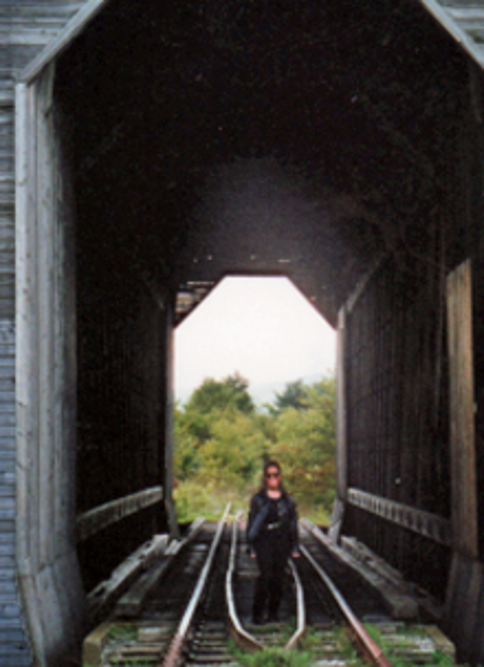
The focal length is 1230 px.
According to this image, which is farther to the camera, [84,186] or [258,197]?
[258,197]

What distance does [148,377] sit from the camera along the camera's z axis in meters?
22.5

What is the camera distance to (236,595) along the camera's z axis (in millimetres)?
14102

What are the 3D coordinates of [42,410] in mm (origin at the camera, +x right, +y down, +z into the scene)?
(-1589, 608, 9970)

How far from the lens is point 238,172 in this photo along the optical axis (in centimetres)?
1738

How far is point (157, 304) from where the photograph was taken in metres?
23.3

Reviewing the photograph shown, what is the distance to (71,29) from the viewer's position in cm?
948

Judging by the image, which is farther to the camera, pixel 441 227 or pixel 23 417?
pixel 441 227

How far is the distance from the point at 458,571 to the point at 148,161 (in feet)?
22.5

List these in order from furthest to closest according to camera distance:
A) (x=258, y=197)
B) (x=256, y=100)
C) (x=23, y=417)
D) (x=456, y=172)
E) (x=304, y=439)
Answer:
(x=304, y=439) > (x=258, y=197) > (x=256, y=100) > (x=456, y=172) > (x=23, y=417)

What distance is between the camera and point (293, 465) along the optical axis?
48.7 metres

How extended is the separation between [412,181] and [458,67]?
9.76 ft

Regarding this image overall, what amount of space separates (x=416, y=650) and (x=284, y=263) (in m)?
15.5

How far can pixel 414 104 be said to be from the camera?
42.4ft

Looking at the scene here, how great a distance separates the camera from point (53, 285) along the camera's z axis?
34.5 feet

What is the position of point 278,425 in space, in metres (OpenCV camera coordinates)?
(1.90, 4.78, 64.96)

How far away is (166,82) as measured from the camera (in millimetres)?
13740

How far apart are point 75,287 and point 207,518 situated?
81.1 ft

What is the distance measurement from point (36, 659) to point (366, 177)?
27.3 ft

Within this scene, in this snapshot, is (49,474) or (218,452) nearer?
(49,474)

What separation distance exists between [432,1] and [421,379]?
6.19m

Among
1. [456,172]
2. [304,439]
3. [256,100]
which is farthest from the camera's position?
[304,439]

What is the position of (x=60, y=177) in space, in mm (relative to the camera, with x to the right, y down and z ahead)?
(-1599, -1374, 10796)
